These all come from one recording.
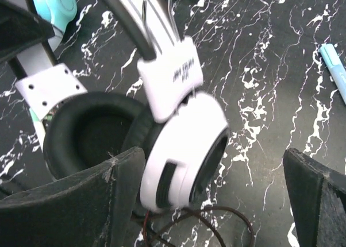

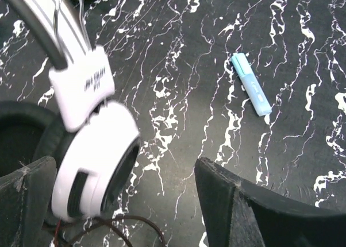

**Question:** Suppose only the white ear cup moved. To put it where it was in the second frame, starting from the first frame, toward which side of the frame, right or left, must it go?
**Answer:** left

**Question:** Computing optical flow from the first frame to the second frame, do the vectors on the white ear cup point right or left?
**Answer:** left

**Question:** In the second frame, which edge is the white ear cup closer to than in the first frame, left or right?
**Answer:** left

